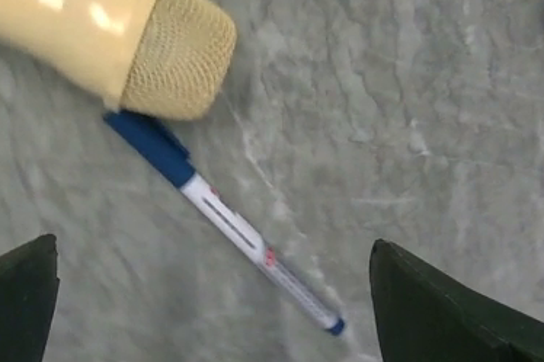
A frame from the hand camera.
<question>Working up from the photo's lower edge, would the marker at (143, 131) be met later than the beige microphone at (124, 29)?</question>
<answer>no</answer>
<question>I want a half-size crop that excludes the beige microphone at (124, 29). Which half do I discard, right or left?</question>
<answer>left</answer>
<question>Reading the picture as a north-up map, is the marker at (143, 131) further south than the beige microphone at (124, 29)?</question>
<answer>yes</answer>
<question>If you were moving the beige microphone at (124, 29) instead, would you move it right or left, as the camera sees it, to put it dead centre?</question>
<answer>right</answer>
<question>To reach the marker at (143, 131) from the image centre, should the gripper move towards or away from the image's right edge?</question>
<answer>away from</answer>
